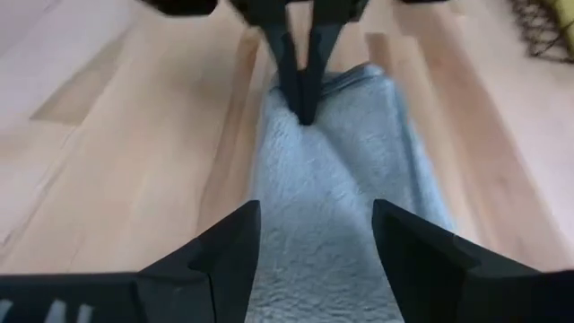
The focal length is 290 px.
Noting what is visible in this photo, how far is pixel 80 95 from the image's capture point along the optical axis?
188 mm

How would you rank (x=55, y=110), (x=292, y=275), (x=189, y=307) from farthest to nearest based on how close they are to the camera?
1. (x=55, y=110)
2. (x=292, y=275)
3. (x=189, y=307)

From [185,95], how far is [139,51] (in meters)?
0.064

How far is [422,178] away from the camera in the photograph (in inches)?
6.12

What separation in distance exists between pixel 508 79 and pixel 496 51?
38 millimetres

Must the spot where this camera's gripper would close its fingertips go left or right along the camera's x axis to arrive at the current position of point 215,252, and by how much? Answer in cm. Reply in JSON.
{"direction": "left", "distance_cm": 2.8}

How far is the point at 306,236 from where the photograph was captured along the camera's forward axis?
0.452ft

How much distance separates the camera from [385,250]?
9.3cm

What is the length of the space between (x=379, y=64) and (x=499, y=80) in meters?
0.094

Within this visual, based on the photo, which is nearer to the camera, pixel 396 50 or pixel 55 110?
pixel 55 110

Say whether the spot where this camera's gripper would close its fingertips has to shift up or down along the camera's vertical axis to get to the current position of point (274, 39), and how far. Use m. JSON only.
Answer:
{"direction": "up", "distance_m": 0.086}

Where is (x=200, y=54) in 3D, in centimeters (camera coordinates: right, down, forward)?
(-6.9, -8.2, 22.1)

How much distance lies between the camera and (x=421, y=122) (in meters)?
0.193

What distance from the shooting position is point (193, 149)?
16.8 cm

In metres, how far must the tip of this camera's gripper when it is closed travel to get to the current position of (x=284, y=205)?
0.040

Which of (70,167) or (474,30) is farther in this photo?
(474,30)

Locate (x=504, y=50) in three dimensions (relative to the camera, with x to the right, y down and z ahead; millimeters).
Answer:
(185, -97, 250)

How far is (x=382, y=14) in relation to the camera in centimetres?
27.3

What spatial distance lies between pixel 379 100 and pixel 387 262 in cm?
11.6

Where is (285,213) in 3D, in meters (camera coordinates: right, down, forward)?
(-0.003, 0.026, 0.144)

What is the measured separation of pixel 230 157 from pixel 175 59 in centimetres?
10.2

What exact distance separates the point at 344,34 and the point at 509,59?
0.140 meters

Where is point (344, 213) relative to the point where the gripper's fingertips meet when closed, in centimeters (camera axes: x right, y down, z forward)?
(1.6, 0.7, 3.5)

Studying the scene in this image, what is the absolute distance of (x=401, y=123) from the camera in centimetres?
17.6

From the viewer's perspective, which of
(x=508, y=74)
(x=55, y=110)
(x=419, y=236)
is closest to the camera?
(x=419, y=236)

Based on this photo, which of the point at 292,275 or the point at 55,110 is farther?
the point at 55,110

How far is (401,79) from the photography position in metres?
0.218
